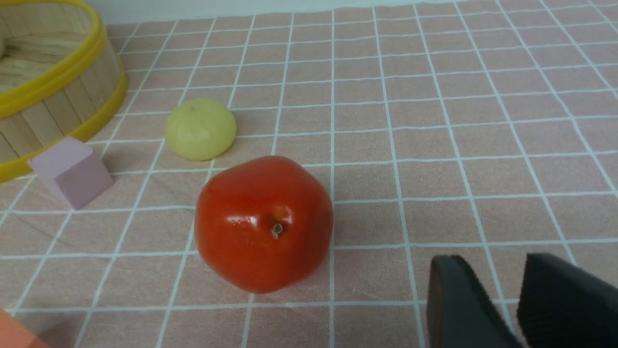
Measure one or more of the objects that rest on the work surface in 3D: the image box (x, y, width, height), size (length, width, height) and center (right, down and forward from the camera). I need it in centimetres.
- red tomato: [195, 156, 139, 138], [6.5, 6.4, 7.4], [-2.3, 3.7, 25.0] cm

